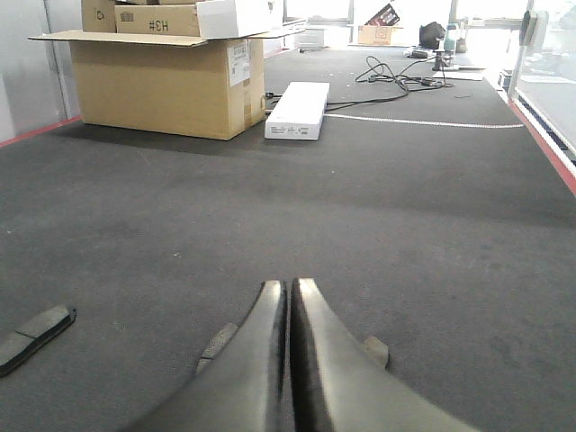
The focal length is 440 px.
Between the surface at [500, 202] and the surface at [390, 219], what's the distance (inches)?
Straight line: 8.8 in.
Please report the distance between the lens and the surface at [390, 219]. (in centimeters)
It's 73.7 cm away.
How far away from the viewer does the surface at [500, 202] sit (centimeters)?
About 80.2 cm from the camera.
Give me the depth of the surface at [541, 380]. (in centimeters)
Estimated at 42.5 cm.
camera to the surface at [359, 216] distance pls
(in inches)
The depth is 29.4 in.
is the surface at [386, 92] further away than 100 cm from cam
Yes.
